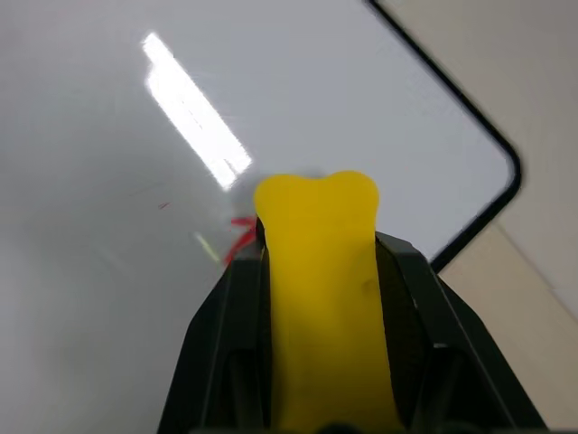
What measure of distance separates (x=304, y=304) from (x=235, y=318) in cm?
2.4

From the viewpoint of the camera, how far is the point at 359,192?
0.10m

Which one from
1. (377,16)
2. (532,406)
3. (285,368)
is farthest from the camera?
(377,16)

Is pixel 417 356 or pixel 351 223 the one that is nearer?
pixel 417 356

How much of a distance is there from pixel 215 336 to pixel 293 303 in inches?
0.99

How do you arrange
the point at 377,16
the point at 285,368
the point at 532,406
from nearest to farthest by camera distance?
the point at 532,406 → the point at 285,368 → the point at 377,16

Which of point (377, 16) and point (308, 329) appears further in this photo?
point (377, 16)

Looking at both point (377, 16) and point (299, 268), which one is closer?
point (299, 268)

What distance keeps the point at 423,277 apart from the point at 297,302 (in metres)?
0.03

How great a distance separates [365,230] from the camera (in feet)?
0.31

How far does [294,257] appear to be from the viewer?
0.296 feet

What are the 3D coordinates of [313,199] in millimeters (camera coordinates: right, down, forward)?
(8, -5, 99)

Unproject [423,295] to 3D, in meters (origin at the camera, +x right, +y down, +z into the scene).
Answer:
(0.027, 0.015, 0.068)

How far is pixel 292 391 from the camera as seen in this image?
75mm

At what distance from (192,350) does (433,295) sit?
1.82 inches

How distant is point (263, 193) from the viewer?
100mm

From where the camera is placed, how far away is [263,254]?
8.7 cm

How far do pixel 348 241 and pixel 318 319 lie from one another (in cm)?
2.2

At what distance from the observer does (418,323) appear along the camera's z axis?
0.07m

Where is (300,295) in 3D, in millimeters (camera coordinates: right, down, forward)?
(4, 19, 85)

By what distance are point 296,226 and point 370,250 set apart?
0.02 meters

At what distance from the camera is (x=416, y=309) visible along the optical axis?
0.07 metres

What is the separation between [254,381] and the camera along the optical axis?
6.2 cm
